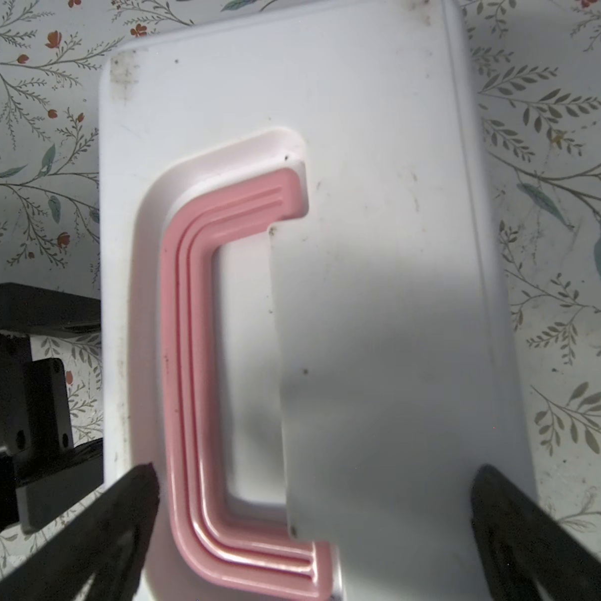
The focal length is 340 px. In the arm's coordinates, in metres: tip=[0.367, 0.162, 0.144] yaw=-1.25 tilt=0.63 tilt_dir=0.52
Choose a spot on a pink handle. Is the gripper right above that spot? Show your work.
Pink handle: pixel (243, 554)
Spot straight below the gripper: (313, 477)
Offset right in the picture ≈ -0.023 m
Offset up in the picture ≈ -0.025 m
Picture right, in the arm's axes = (cos(yaw), sin(yaw)) = (cos(-1.25), sin(-1.25)) = (0.315, -0.949)
Picture up, in the arm's axes = (-sin(yaw), cos(yaw)) = (0.949, 0.315)
Move = offset right × picture right + offset up × picture up = -0.023 × (0.315, -0.949) + (-0.025) × (0.949, 0.315) = (-0.031, 0.014) m
New position = tip + move = (0.367, 0.162) + (-0.031, 0.014) = (0.336, 0.176) m
Length of the move = √((-0.031)² + 0.014²) = 0.034 m
Lined up (within 0.02 m)? 0.034 ≥ 0.02, so no
